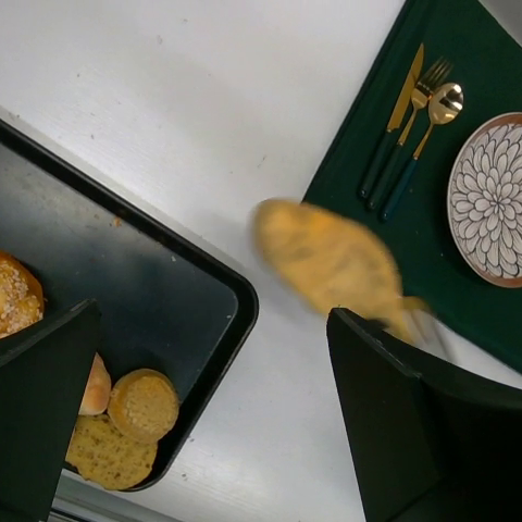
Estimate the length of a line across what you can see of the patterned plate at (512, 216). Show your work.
Actual size ≈ 20.5 cm
Edge pixels: (511, 113), (511, 287)
Size in pixels = 287 - 113 = 174 px
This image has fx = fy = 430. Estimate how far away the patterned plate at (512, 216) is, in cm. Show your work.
Distance = focal length · actual size / size in pixels = 430 · 20.5 / 174 = 50.7 cm
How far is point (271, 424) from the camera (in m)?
0.473
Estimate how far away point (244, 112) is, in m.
0.439
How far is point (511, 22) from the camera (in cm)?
50.8
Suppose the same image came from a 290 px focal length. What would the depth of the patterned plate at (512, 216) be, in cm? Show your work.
Distance = focal length · actual size / size in pixels = 290 · 20.5 / 174 = 34.2 cm
